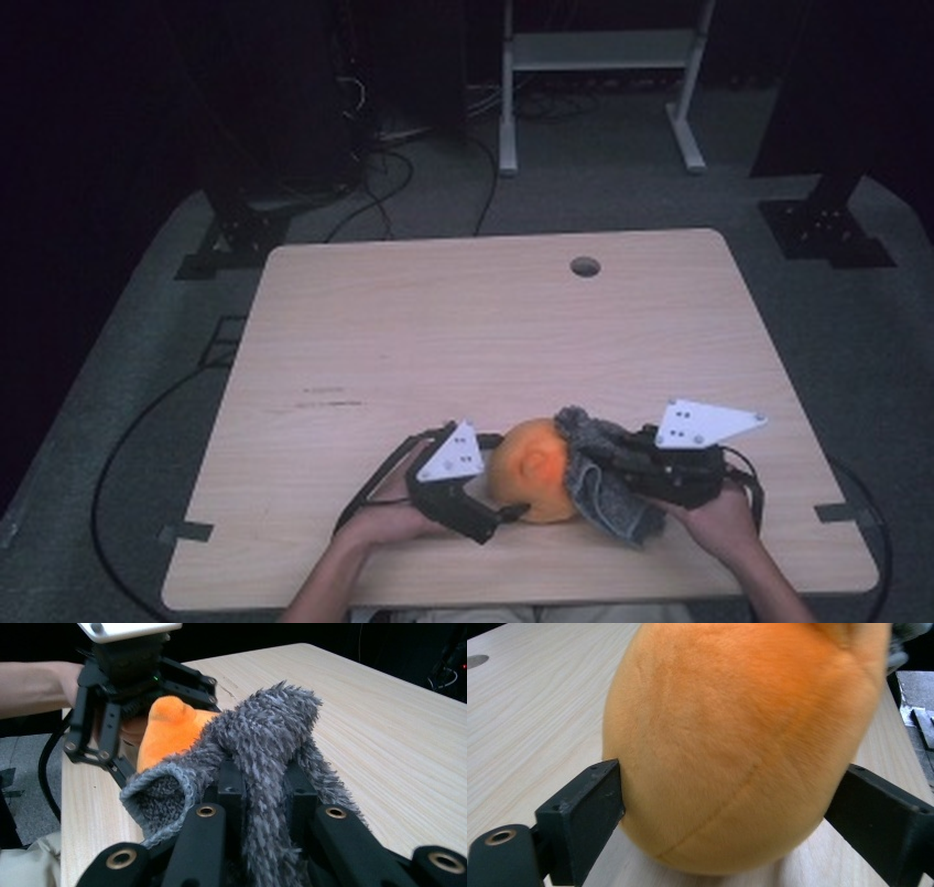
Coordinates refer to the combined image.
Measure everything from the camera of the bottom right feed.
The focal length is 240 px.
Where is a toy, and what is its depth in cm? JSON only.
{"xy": [731, 750], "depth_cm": 6.9}
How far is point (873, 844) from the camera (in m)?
0.073
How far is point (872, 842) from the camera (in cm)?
7.3
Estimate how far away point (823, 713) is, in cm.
6.3
